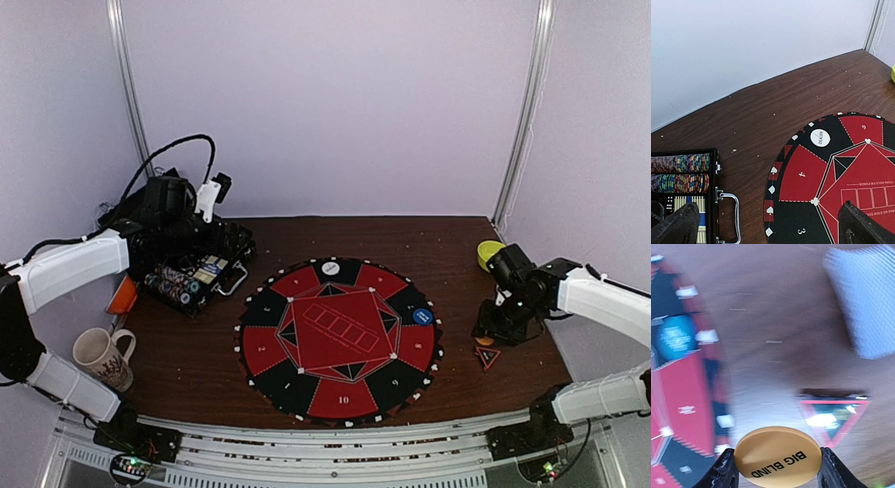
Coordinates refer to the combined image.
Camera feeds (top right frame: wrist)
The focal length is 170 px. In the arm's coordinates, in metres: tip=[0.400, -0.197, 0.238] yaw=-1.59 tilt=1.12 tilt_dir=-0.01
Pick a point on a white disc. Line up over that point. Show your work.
White disc: pixel (820, 137)
Going straight down, the gripper lands at: (772, 234)
Offset right in the picture ≈ 0.112 m
Offset up in the picture ≈ 0.206 m
Picture right, in the arm's axes = (cos(yaw), sin(yaw)) = (cos(-1.59), sin(-1.59)) = (-0.019, -1.000)
Picture up, in the arm's axes = (-sin(yaw), cos(yaw)) = (1.000, -0.019)
Move = offset right * picture right + offset up * picture up = 0.112 * (-0.019, -1.000) + 0.206 * (1.000, -0.019) = (0.204, -0.116) m
Goal = tip + move = (0.400, -0.197) + (0.204, -0.116) = (0.604, -0.313) m
Distance to move = sqrt(0.204^2 + (-0.116)^2) = 0.235 m
Lined up before the move (within 0.02 m)? 0.235 >= 0.02, so no
